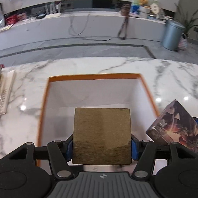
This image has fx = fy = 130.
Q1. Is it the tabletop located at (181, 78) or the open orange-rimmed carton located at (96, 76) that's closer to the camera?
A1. The open orange-rimmed carton

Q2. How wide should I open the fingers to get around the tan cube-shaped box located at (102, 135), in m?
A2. 0.054 m

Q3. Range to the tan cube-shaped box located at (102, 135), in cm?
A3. 11.8 cm

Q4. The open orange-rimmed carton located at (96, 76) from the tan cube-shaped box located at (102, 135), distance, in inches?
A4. 7.4 in

